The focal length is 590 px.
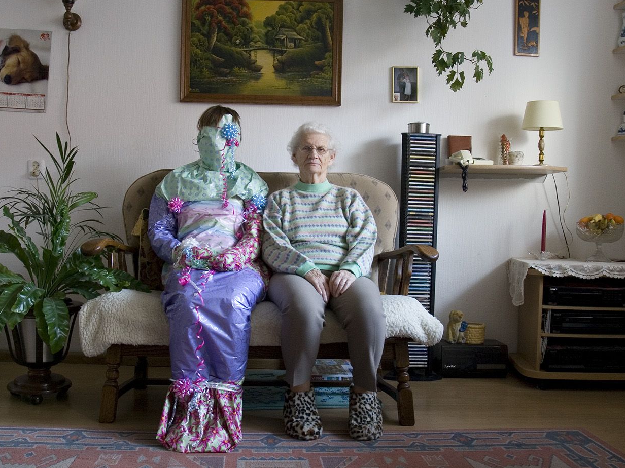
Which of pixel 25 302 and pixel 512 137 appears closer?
pixel 25 302

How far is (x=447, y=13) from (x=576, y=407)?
6.31 feet

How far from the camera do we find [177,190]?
8.28 ft

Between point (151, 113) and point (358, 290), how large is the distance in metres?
1.57

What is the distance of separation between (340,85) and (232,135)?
0.85 meters

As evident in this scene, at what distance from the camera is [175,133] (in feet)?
10.1

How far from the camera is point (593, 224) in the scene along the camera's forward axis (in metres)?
3.04

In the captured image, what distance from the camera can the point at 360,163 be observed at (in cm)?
316

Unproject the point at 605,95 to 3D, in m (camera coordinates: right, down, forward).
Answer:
(1.58, -0.75, 3.26)

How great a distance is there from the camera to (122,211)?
3.03 metres

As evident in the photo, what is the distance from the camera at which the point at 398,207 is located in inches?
117

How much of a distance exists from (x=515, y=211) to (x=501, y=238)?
0.52ft

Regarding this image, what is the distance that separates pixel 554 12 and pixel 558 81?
37cm

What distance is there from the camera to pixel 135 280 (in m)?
2.46

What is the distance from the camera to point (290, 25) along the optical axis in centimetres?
307

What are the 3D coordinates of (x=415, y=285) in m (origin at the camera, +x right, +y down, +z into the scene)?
(0.52, 0.26, 3.00)

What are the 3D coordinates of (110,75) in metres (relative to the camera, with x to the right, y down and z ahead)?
(-1.06, -0.83, 3.04)

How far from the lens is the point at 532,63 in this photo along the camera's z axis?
323 cm

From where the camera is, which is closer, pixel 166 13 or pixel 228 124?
pixel 228 124

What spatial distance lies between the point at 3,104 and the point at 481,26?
100 inches

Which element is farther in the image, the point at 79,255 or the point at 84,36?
the point at 84,36
